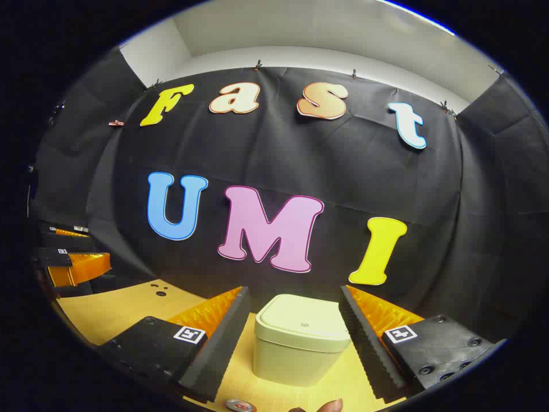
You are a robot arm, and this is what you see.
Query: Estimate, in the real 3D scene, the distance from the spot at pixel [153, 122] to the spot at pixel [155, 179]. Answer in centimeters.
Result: 34.2 centimeters
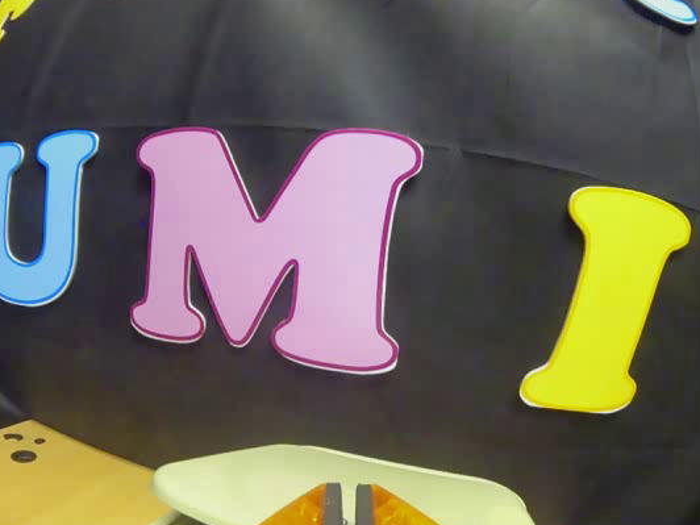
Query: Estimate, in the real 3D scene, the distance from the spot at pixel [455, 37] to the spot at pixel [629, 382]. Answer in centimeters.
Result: 50.8 centimeters
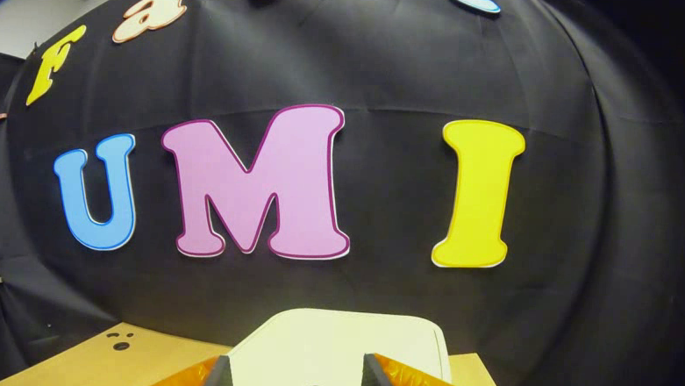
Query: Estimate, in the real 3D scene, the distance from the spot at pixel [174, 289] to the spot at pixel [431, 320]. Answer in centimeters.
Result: 58.4 centimeters
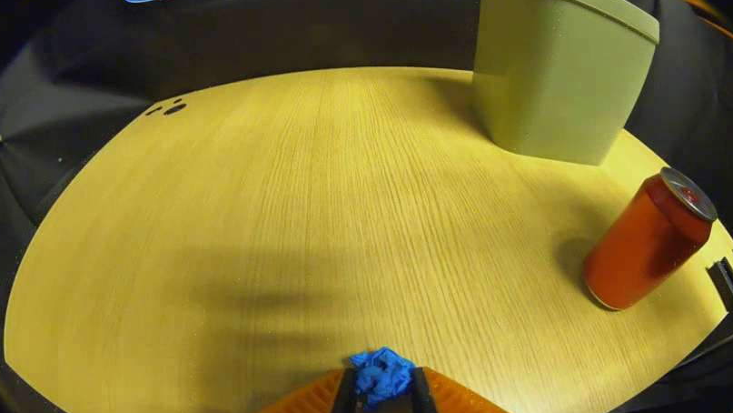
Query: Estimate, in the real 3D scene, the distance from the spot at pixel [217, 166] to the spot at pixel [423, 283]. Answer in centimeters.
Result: 27.0 centimeters
